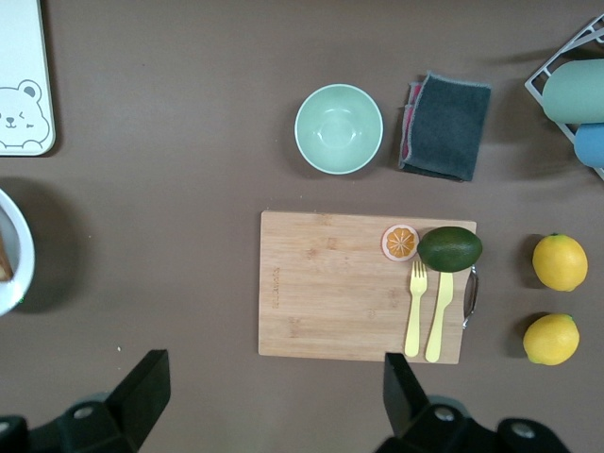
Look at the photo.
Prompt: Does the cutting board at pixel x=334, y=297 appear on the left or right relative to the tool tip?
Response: right

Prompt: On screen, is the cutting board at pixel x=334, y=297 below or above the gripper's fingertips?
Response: above

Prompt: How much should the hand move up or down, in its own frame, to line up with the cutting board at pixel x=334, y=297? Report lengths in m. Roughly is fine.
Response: 0.10 meters down

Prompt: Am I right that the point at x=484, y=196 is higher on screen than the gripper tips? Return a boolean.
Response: true

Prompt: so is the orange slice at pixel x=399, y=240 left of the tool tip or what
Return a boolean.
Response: false

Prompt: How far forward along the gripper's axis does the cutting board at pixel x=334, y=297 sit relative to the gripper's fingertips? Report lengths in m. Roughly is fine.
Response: roughly 0.41 meters

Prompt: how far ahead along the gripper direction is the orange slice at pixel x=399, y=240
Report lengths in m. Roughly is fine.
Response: roughly 0.39 meters

